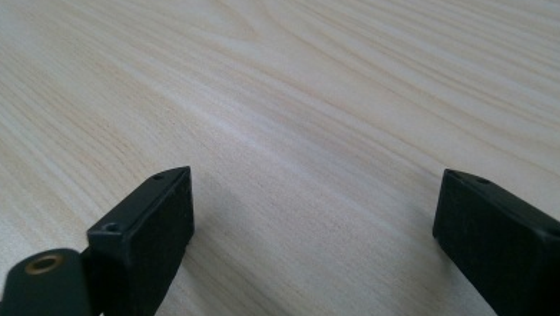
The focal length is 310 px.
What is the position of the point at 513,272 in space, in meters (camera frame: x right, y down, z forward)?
(0.048, 0.024, 0.063)

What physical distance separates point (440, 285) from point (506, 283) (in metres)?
0.031

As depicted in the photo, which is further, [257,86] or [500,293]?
[257,86]

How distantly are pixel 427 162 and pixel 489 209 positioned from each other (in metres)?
0.047

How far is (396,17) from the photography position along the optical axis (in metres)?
0.156

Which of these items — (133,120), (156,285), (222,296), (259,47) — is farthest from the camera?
(259,47)

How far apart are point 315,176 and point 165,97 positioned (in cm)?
7.1

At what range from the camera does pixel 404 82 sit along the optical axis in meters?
0.135

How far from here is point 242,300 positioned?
93mm

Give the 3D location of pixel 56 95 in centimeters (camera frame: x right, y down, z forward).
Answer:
(-9.5, -2.7, 13.2)

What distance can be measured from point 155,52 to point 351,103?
9.2 cm

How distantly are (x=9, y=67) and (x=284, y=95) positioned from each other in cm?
12.4

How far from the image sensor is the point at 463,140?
4.70 inches

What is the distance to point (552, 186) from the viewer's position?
4.31 inches

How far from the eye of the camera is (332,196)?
0.357ft

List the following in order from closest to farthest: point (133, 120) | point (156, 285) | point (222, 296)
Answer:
1. point (156, 285)
2. point (222, 296)
3. point (133, 120)

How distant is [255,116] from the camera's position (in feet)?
0.414

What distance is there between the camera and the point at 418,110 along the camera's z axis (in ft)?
0.417

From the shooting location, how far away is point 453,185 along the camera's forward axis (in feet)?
0.270

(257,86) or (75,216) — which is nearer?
(75,216)

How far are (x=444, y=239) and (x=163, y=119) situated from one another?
0.109 meters

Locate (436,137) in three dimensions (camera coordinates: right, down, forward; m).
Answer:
(0.061, -0.008, 0.120)

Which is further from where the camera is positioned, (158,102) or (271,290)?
(158,102)
